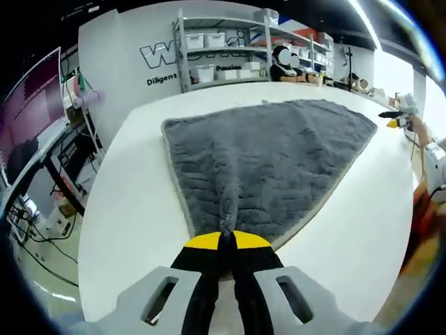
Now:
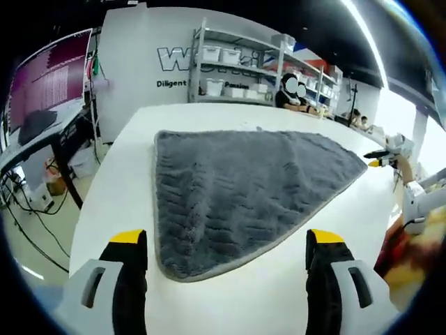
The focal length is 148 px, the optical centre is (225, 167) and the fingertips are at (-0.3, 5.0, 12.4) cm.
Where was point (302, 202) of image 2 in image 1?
[329, 165]
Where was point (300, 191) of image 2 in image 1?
[324, 155]
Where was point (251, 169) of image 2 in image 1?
[269, 140]
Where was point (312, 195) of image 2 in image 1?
[336, 158]
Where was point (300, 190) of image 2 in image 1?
[323, 153]
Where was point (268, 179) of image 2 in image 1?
[289, 148]
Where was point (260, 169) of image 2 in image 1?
[278, 139]
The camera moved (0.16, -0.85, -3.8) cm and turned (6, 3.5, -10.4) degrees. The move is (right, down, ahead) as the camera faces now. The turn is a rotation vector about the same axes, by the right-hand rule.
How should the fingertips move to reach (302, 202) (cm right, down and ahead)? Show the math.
In image 1: (329, 165)
Lens distortion: too large to triangulate
Estimated depth ≈ 20.9 cm
Right of the camera ≈ 12.4 cm
Down from the camera ≈ 5.7 cm
Offset = (right, down, depth) - fingertips = (12.4, 5.7, 20.9) - (-0.3, 5.0, 12.4) = (12.7, 0.7, 8.5) cm
Would the fingertips close on that exact spot? no
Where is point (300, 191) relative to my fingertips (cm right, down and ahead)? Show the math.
In image 1: (324, 155)
Lens distortion: too large to triangulate
Estimated depth ≈ 23.1 cm
Right of the camera ≈ 13.1 cm
Down from the camera ≈ 4.2 cm
Offset = (right, down, depth) - fingertips = (13.1, 4.2, 23.1) - (-0.3, 5.0, 12.4) = (13.4, -0.8, 10.7) cm
Would the fingertips close on that exact spot? no
